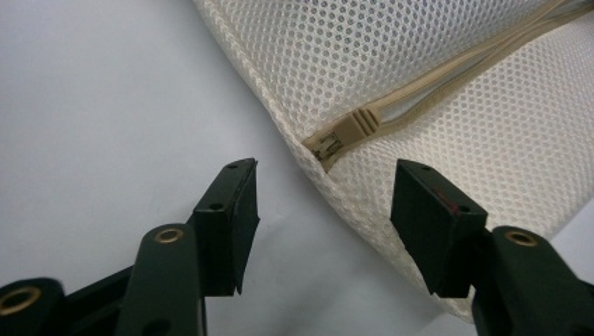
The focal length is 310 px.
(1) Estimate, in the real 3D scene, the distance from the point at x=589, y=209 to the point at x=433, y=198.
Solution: 11.4 cm
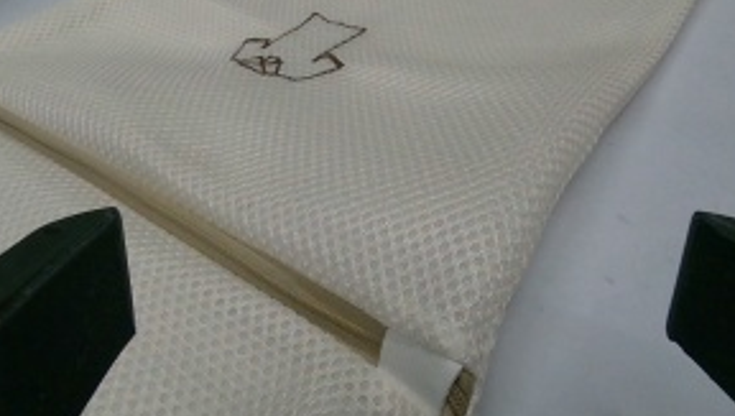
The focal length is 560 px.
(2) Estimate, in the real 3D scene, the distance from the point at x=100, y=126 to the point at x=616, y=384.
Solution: 20.3 cm
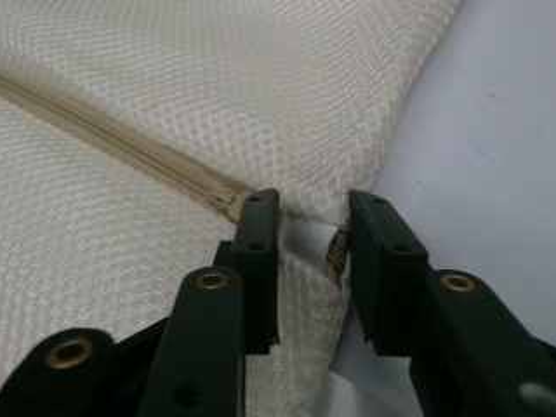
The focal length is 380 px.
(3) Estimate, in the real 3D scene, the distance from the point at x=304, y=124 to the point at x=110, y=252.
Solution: 6.8 cm
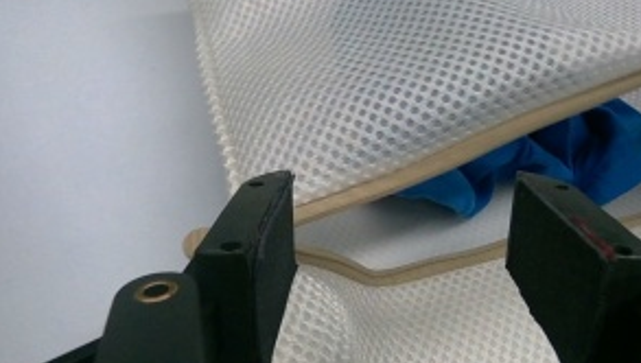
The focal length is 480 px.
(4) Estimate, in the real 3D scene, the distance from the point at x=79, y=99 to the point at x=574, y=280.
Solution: 26.2 cm
